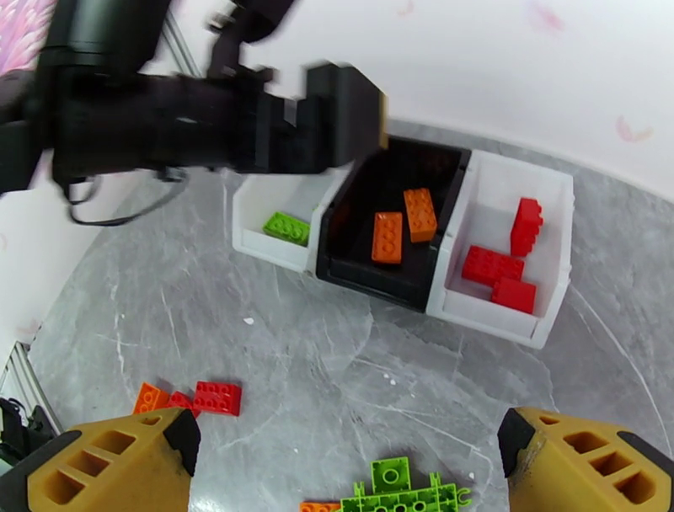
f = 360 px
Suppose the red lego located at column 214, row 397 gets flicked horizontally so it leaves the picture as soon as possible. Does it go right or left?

left

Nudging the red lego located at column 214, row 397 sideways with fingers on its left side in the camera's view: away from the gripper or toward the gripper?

toward the gripper

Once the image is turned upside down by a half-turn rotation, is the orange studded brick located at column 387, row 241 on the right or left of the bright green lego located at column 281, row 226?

left

